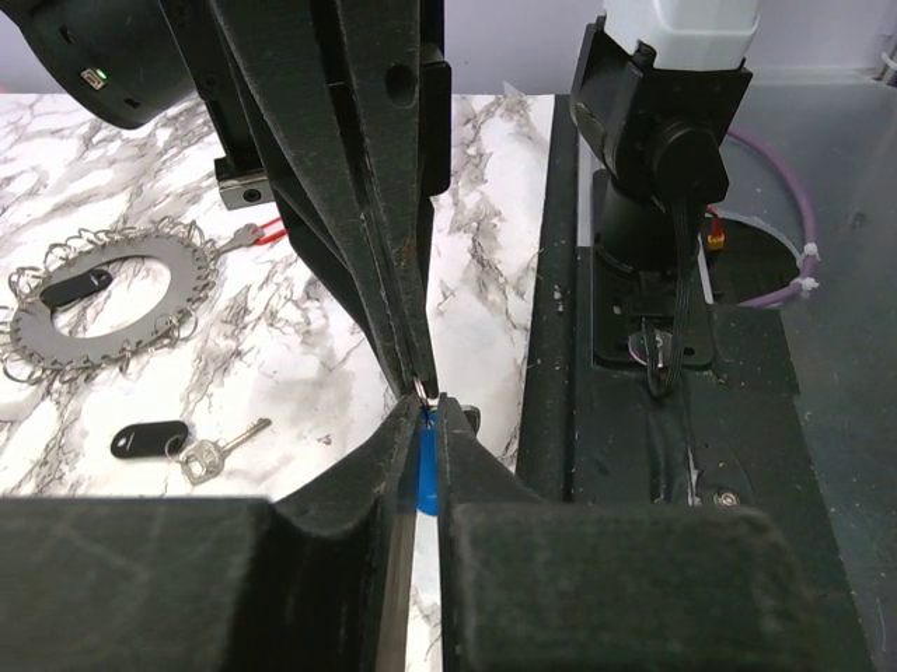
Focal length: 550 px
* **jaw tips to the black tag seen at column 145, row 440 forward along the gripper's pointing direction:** 7.8 cm
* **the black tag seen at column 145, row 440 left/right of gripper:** left
